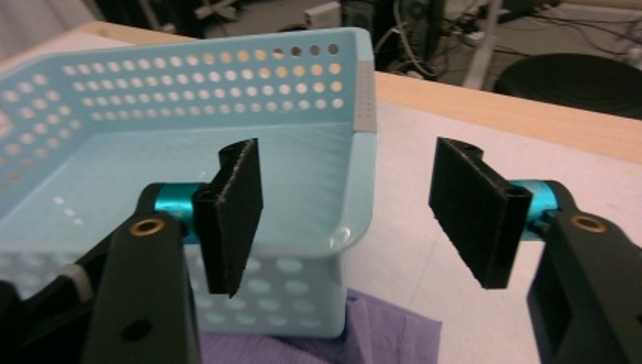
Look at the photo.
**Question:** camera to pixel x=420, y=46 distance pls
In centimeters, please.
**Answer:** 154.1

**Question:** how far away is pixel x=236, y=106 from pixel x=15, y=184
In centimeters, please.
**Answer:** 18.7

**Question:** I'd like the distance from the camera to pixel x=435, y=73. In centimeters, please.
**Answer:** 154.0

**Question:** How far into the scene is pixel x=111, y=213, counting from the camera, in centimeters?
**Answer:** 25.0

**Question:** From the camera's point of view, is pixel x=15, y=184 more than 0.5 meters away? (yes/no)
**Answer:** No.

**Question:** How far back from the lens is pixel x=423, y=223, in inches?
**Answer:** 8.7

